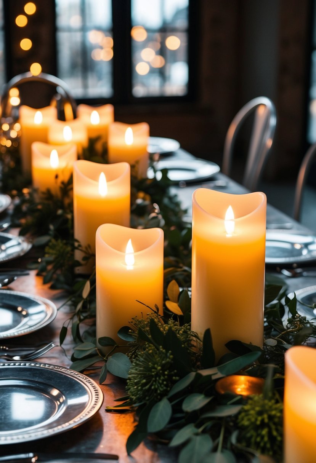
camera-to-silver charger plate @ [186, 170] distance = 2.25 metres
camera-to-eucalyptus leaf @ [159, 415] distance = 0.86 metres
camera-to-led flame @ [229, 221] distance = 0.96 metres
